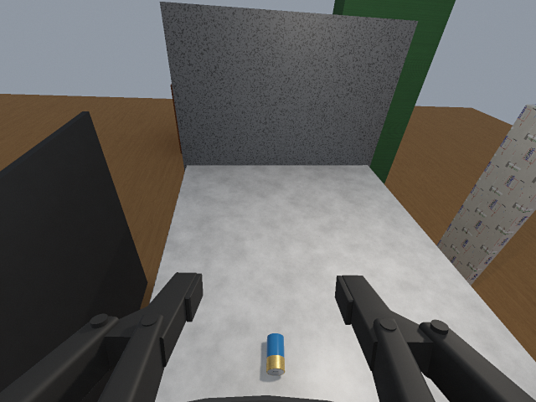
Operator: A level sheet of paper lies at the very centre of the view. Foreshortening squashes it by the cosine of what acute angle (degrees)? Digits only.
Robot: 54
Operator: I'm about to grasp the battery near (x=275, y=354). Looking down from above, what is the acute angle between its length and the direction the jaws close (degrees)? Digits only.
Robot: 90
